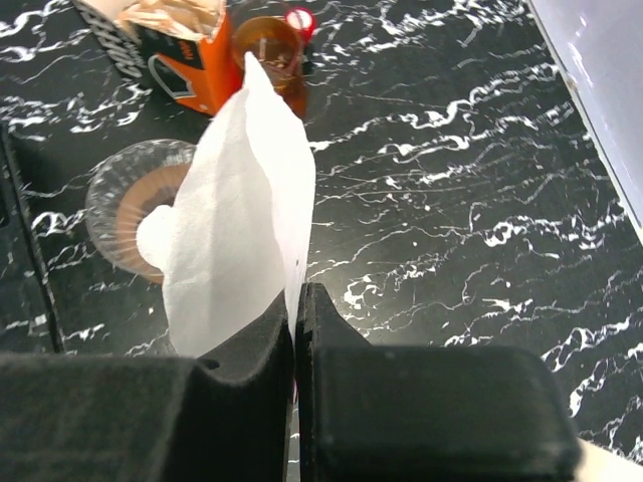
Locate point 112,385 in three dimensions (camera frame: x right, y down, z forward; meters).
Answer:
(-0.017, 0.011, 0.031)

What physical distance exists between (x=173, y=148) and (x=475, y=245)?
36.8 centimetres

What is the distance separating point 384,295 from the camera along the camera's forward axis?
0.468m

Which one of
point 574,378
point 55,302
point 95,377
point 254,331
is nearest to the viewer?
point 95,377

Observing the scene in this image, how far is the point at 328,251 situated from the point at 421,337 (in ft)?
0.490

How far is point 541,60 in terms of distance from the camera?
0.542m

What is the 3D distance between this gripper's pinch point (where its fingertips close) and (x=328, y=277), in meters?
0.317

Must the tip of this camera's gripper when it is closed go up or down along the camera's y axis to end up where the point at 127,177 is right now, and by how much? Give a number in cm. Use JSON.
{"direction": "up", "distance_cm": 6.7}

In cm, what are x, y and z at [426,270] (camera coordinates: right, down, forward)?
(12.6, 3.1, 47.7)

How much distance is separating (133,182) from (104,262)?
184 mm

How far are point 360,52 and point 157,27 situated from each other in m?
0.264

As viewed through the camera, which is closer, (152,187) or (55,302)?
(152,187)

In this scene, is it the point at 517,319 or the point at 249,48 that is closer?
the point at 249,48

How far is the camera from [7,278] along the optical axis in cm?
43.5

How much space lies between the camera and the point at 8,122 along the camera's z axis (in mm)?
462

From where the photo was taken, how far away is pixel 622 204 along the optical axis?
516mm

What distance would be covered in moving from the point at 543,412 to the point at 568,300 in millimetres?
544

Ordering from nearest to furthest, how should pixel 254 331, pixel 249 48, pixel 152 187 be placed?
pixel 254 331
pixel 152 187
pixel 249 48

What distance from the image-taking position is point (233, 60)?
426mm

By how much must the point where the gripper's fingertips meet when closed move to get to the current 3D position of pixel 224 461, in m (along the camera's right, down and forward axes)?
(-0.002, 0.006, -0.109)

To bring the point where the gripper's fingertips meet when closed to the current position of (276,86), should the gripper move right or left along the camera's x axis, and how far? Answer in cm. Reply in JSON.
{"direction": "left", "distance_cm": 3.8}

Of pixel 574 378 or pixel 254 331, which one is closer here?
pixel 254 331

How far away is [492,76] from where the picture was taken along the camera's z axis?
0.530 meters

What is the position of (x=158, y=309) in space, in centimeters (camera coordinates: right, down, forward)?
(-18.4, 7.3, 44.2)

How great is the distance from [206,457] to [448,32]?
0.617 metres

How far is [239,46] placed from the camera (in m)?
0.393

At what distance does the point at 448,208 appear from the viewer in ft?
1.618
